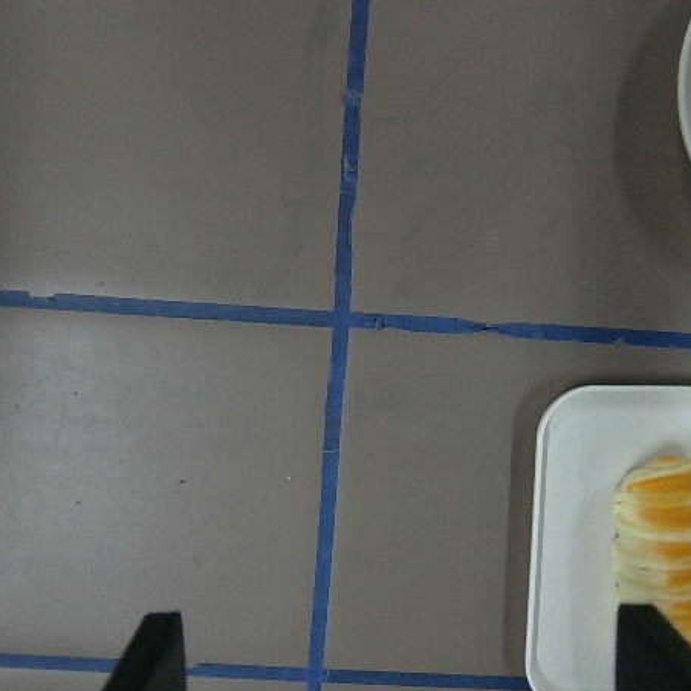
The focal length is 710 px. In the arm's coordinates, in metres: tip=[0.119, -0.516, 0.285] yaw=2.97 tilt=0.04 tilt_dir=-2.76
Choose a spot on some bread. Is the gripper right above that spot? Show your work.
Bread: pixel (670, 543)
Going straight down, the gripper lands at: (348, 416)
Error right in the picture: about 0.188 m
Error up in the picture: about -0.075 m
Picture right, in the arm's axes = (cos(yaw), sin(yaw)) = (cos(2.97), sin(2.97)) = (-0.985, 0.171)
Picture up, in the arm's axes = (-sin(yaw), cos(yaw)) = (-0.171, -0.985)
Move = error right * picture right + error up * picture up = 0.188 * (-0.985, 0.171) + (-0.075) * (-0.171, -0.985) = (-0.172, 0.106) m
Goal = tip + move = (0.119, -0.516) + (-0.172, 0.106) = (-0.053, -0.410) m
Length of the move = sqrt((-0.172)^2 + 0.106^2) = 0.202 m
Lined up (within 0.02 m)? 0.202 >= 0.02, so no
